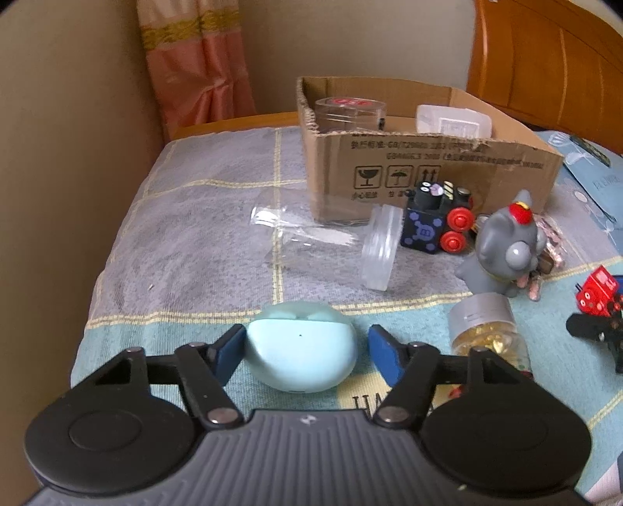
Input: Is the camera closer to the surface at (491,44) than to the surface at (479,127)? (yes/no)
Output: No
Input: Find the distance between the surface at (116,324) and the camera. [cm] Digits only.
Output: 16.2
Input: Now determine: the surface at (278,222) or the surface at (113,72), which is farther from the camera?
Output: surface at (113,72)
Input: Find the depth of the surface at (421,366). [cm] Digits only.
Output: 8.3
